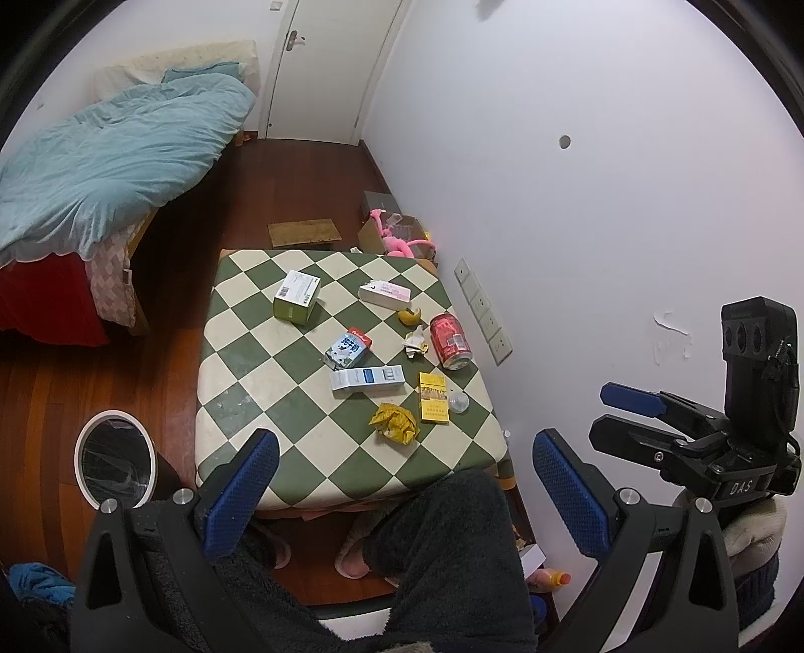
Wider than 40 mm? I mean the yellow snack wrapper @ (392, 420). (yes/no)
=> yes
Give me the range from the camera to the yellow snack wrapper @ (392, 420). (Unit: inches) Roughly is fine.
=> 19 in
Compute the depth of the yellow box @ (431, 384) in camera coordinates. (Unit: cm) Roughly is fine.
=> 60 cm
